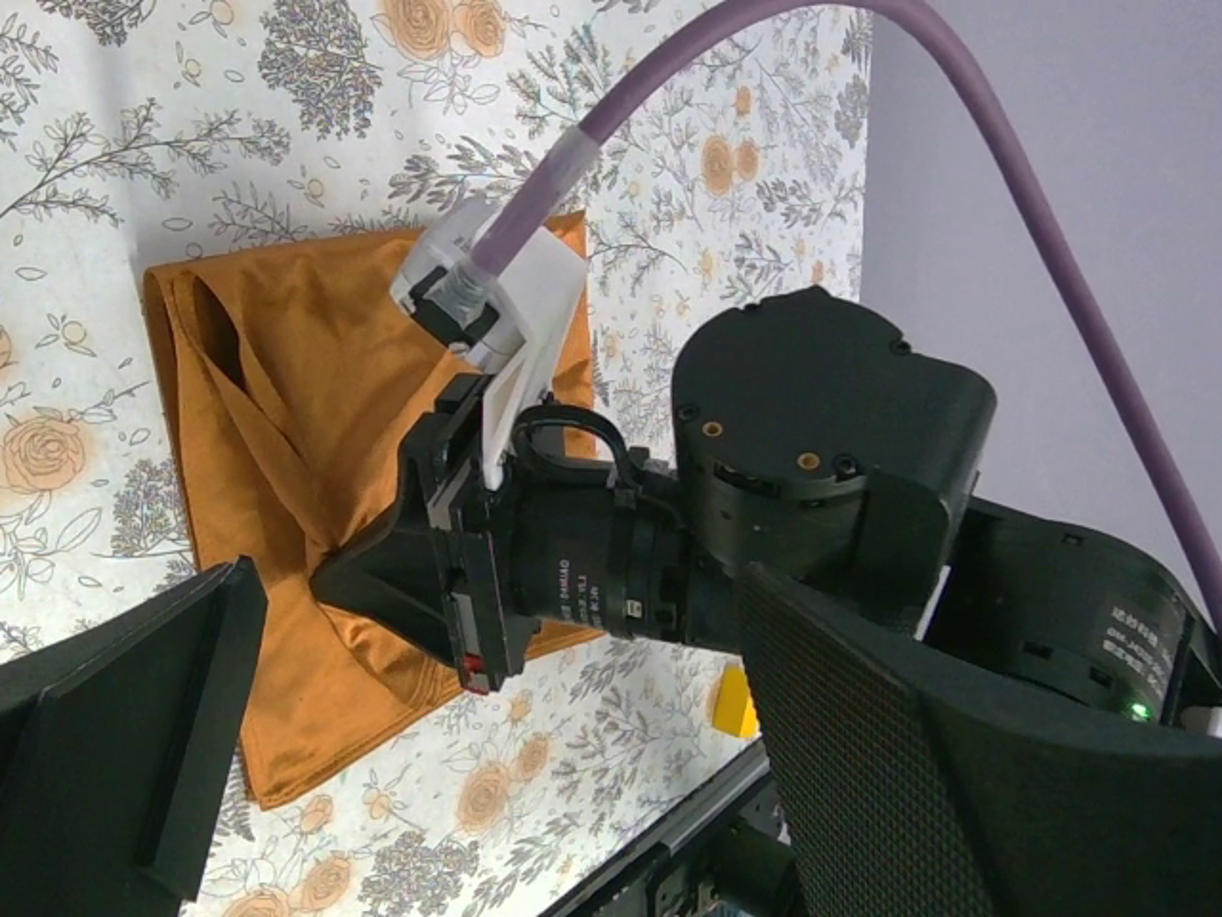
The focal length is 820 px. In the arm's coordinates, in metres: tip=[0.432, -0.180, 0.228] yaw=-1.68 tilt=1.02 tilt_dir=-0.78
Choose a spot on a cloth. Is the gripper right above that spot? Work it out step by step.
Cloth: pixel (300, 371)
Where the gripper would land: (82, 462)
Gap right in the image: about 0.089 m
Gap up in the image: about 0.031 m
Image right, in the arm's axes = (cos(yaw), sin(yaw)) = (cos(-1.68), sin(-1.68)) = (-0.109, -0.994)
Image up, in the arm's axes = (-sin(yaw), cos(yaw)) = (0.994, -0.109)
Move = gap right * image right + gap up * image up = 0.089 * (-0.109, -0.994) + 0.031 * (0.994, -0.109) = (0.021, -0.092) m
Target = tip + move = (0.432, -0.180) + (0.021, -0.092) = (0.453, -0.272) m
Distance to move = sqrt(0.021^2 + (-0.092)^2) = 0.094 m
Lined up (within 0.02 m)? 0.094 >= 0.02, so no
